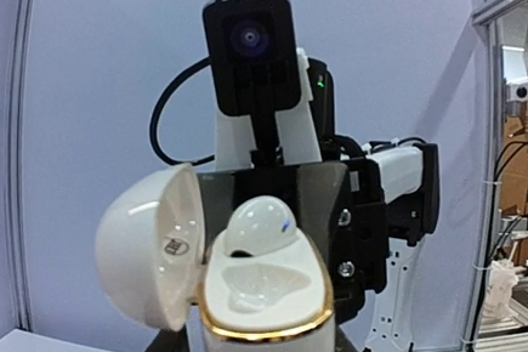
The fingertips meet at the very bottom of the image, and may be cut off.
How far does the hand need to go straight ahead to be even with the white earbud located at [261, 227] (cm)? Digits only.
1.0
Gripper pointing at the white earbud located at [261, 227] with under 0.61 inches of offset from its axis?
no
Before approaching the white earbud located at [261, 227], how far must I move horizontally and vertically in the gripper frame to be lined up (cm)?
right by 0.2, up by 2.9
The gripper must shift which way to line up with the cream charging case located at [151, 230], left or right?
left
